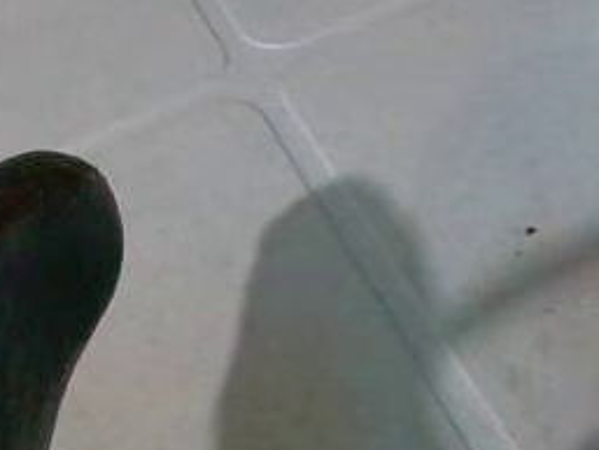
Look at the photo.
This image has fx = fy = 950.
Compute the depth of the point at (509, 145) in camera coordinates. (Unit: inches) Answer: Its depth is about 6.2 inches.
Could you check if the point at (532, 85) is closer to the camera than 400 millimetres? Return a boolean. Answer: true
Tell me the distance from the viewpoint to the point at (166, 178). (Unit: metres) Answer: That's 0.162 metres.
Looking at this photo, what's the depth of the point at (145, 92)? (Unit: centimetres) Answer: About 18.1 centimetres from the camera.
